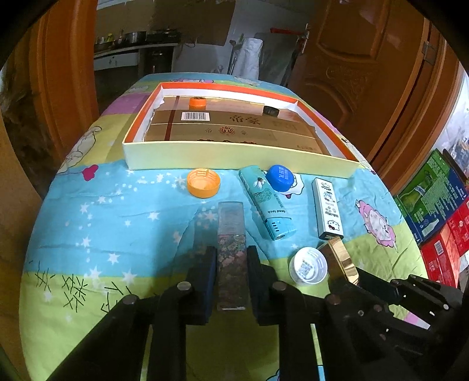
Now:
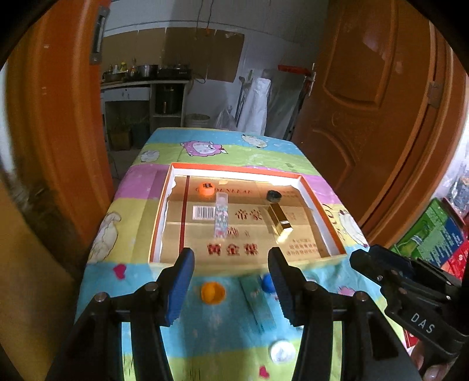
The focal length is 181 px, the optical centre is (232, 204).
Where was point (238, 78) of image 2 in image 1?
[229, 42]
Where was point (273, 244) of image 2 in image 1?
[275, 145]
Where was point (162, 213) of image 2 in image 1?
[147, 115]
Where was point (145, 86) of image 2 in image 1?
[133, 51]
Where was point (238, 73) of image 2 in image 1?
[228, 37]
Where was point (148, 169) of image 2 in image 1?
[135, 95]
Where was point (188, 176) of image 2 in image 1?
[177, 96]
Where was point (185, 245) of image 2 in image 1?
[171, 140]
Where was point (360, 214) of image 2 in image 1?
hidden
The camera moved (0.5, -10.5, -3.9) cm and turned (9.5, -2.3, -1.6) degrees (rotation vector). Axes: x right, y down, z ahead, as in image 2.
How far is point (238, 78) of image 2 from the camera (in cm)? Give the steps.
Same point in image 1: (229, 42)
Lens distortion: too large to triangulate
Depth by eye ≈ 176.5 cm
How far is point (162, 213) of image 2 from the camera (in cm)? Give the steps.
Same point in image 1: (147, 115)
Lens distortion: too large to triangulate
Depth by eye ≈ 27.2 cm
